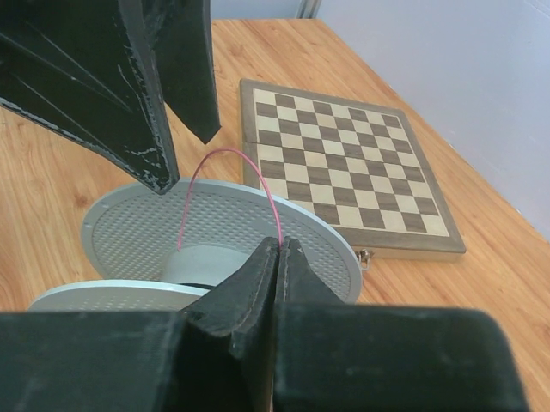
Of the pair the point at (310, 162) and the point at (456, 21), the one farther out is the point at (456, 21).
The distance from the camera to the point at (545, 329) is 448 millimetres.
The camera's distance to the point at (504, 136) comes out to 572 millimetres.
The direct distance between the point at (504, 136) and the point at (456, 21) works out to 204 millimetres.
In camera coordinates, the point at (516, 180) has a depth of 576 millimetres.
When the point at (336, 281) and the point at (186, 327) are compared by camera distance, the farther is the point at (336, 281).
